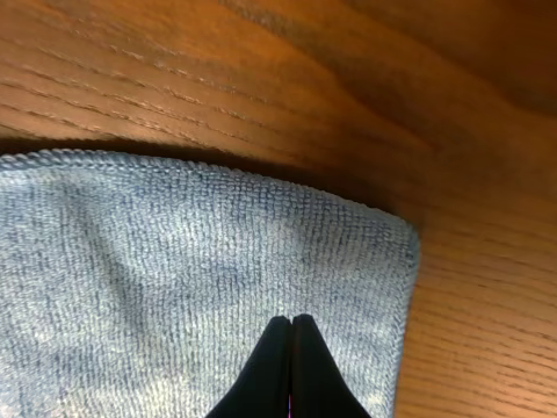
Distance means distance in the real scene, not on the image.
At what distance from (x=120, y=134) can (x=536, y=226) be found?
0.128m

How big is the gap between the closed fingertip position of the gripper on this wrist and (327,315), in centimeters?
3.0

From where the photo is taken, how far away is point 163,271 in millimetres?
116

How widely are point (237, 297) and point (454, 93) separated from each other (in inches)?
3.44

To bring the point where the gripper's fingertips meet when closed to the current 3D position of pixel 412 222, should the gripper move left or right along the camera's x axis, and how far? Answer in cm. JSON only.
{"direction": "right", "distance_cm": 3.9}

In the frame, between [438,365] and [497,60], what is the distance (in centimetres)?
10.2

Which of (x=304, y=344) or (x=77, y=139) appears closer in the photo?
(x=304, y=344)

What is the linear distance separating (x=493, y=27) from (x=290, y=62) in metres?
0.054

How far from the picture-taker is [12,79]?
10.0 cm

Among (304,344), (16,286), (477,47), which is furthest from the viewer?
(16,286)

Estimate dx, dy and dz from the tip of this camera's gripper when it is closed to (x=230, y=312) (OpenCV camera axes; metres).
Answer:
(-0.018, -0.001, 0.026)

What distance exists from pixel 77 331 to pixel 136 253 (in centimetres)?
3.5

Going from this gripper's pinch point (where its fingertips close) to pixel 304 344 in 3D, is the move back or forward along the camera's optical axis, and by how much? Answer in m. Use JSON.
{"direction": "back", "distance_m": 0.019}

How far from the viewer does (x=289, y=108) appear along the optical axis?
0.102 m

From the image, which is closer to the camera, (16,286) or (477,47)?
(477,47)

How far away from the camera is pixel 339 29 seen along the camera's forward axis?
3.78 inches

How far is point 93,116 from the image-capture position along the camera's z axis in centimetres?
10.3

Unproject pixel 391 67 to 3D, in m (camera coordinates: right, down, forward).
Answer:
(0.030, -0.038, 0.099)

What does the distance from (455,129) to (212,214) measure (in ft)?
0.239

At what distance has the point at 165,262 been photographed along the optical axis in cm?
11.5

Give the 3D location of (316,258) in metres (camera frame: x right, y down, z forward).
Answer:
(0.012, 0.015, 0.114)

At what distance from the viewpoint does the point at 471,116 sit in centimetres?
10.3

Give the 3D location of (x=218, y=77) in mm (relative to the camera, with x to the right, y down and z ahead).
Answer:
(-16, -35, 100)

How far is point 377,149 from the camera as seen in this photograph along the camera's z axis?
0.106 meters

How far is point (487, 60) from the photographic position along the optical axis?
0.322ft

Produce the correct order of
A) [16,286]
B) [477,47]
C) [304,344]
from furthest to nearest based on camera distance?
[16,286] → [477,47] → [304,344]
